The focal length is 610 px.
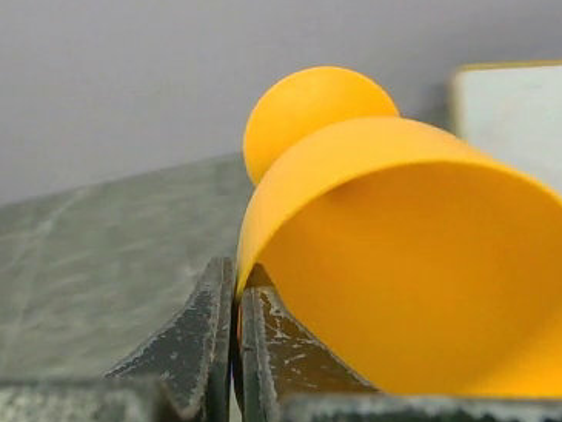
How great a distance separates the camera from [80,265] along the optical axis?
0.68m

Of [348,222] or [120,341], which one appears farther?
[120,341]

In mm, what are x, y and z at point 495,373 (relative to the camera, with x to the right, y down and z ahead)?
(57, 43, 164)

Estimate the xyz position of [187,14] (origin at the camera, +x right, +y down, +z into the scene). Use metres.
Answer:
(-0.094, -0.196, 0.593)

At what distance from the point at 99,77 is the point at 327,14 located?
9.96 inches

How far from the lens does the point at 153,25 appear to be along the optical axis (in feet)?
1.93

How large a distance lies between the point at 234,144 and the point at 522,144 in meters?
0.34

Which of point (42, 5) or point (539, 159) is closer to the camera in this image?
point (42, 5)

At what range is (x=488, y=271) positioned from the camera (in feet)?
0.57

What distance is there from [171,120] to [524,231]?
1.933 ft

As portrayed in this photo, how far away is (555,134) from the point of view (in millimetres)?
698

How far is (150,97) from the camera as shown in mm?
664

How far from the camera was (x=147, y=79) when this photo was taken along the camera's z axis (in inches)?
25.25

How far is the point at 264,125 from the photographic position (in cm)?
27.7

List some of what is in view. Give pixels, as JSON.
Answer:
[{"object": "orange wine glass", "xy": [431, 273]}]

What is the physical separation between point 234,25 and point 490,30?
33.4cm

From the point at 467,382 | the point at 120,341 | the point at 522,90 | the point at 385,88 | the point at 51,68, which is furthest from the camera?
the point at 385,88

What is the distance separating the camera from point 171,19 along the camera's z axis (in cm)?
59.0
